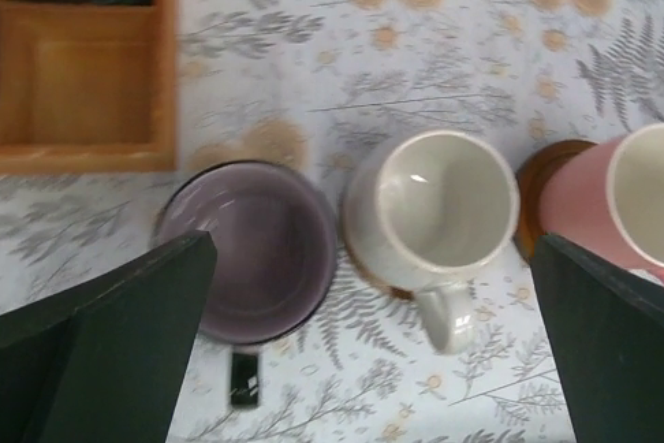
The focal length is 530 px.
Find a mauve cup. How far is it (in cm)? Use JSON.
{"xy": [269, 224], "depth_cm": 32.7}
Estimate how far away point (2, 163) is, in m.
0.29
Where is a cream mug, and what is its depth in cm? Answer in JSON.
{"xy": [431, 203], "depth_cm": 36.3}
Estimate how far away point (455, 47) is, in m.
0.40
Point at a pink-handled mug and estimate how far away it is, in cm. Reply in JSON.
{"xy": [646, 200], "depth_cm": 35.5}
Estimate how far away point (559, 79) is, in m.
0.42
